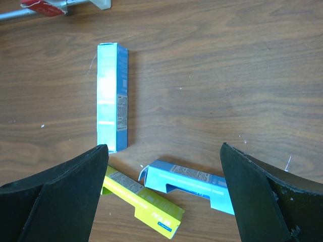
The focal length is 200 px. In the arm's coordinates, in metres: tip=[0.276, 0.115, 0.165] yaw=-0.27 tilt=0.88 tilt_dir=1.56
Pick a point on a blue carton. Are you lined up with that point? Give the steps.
Blue carton: pixel (112, 96)
Where the gripper would land if lowered straight down: (195, 133)
Gap right in the picture ≈ -0.113 m
Gap up in the picture ≈ 0.054 m
Picture right, in the arm's axes = (cos(yaw), sin(yaw)) = (cos(-0.27), sin(-0.27)) = (0.964, -0.267)
Picture up, in the arm's axes = (-sin(yaw), cos(yaw)) = (0.267, 0.964)
Move = gap right × picture right + gap up × picture up = -0.113 × (0.964, -0.267) + 0.054 × (0.267, 0.964) = (-0.095, 0.082) m
New position = tip + move = (0.276, 0.115) + (-0.095, 0.082) = (0.181, 0.197) m
Length of the move = √((-0.095)² + 0.082²) = 0.125 m
Lined up (within 0.02 m)? 0.125 ≥ 0.02, so no
